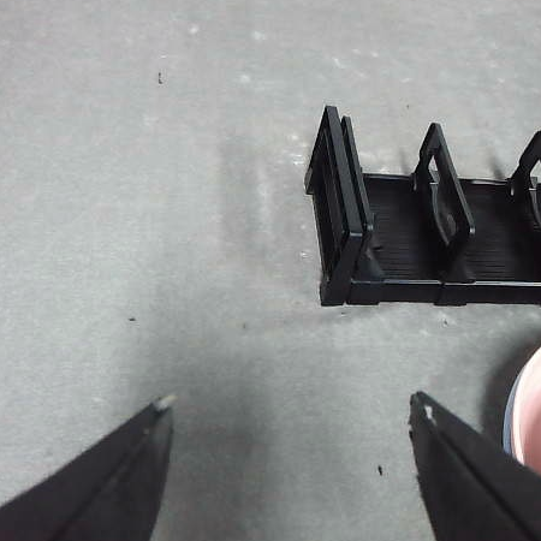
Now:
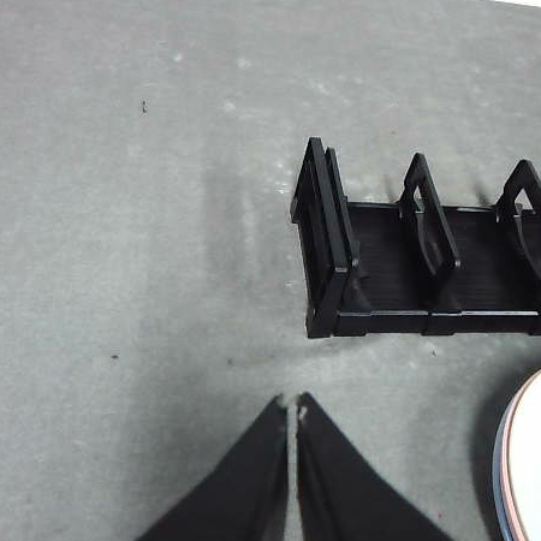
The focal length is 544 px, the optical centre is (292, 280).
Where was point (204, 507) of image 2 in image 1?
on the gripper
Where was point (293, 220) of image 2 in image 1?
[308, 191]
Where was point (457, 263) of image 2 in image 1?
[471, 231]
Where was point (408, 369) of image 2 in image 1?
[420, 338]
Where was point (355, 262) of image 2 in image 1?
[370, 228]
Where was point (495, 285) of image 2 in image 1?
[509, 257]
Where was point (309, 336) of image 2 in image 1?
[322, 303]
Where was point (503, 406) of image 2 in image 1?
[513, 375]
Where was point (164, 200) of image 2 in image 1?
[179, 169]
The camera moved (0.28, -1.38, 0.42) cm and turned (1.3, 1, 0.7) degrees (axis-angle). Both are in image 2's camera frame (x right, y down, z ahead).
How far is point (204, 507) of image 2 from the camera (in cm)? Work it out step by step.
In image 1: it moves with the camera, so can't triangulate
Depth ≈ 7.8 cm
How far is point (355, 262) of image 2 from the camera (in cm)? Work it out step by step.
In image 1: (370, 228)
Lens distortion: small
Without the rotation = (370, 228) rotated by (-1.3, -1, -0.7) degrees = (360, 240)
Parallax in y = 240 - 262 = -22 px
Pixels from centre = 240 - 280 = -40 px
Depth = (focal length · move down - pixels from centre · move ahead) / parallax = (544 · (-1.38) - (-40) · 0.42) / (-22) = (-750.72 - (-16.8)) / (-22) = -733.92 / (-22) = 33.4 cm
